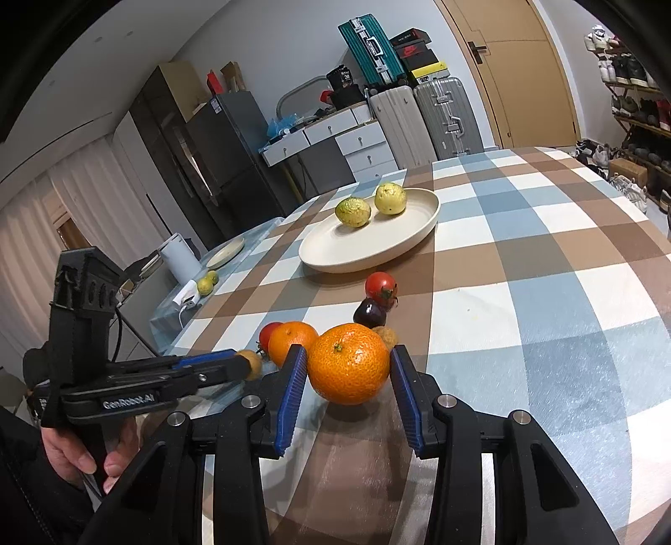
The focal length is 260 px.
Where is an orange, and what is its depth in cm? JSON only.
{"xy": [348, 360], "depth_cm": 11.1}
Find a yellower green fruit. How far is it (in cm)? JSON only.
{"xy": [390, 195], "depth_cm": 33.5}
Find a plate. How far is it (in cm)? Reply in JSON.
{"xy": [234, 247], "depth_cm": 99.9}
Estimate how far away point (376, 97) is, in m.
1.38
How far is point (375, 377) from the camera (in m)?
0.11
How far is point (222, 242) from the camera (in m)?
2.69
